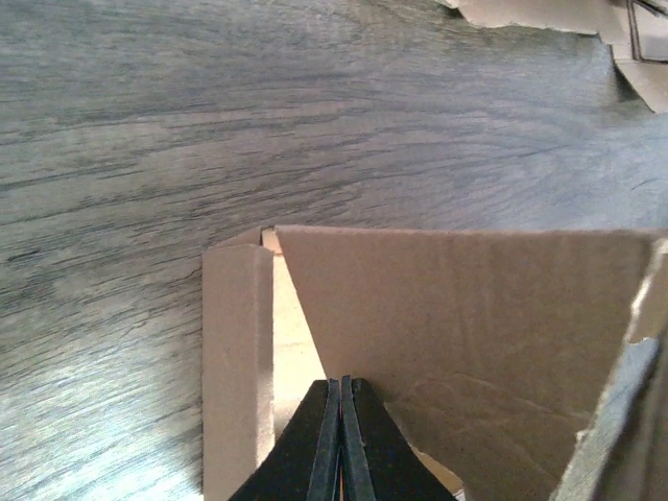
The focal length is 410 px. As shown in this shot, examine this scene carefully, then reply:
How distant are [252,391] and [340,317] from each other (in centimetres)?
4.0

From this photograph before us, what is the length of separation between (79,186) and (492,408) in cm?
13.3

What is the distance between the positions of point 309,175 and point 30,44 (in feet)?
0.336

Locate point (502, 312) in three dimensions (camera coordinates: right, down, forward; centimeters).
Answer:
(2.9, 1.0, 7.2)

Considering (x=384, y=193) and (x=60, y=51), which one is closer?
(x=60, y=51)

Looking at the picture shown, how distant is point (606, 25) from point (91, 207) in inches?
15.75

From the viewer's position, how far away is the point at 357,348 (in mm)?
102

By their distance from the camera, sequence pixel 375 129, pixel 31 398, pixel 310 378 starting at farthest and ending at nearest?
1. pixel 375 129
2. pixel 310 378
3. pixel 31 398

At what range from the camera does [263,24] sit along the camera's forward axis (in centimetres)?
16.7

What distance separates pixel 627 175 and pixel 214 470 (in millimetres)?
423

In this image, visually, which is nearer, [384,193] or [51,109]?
[51,109]

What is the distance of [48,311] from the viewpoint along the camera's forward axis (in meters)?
0.123

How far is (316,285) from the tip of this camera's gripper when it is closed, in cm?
3.1

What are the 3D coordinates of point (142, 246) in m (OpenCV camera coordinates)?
(-0.067, -0.002, 0.139)

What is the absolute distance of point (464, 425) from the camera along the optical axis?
0.084 m

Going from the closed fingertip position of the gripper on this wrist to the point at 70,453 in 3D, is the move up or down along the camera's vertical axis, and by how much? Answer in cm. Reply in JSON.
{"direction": "down", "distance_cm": 2.7}

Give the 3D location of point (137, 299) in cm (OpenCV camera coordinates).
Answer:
(-6.8, 1.5, 13.8)

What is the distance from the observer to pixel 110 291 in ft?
0.436

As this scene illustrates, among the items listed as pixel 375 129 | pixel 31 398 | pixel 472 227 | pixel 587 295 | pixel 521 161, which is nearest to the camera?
pixel 587 295

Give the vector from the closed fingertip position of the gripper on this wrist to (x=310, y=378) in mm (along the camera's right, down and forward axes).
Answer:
(-13, 19, 81)

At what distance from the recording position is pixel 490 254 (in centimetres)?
7.2

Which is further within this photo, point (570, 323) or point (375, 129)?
point (375, 129)

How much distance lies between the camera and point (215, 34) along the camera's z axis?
155 mm

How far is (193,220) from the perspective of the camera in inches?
5.88

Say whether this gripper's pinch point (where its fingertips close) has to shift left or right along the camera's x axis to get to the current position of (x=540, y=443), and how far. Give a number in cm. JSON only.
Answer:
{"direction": "right", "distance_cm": 3.6}

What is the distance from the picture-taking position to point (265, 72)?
0.168m
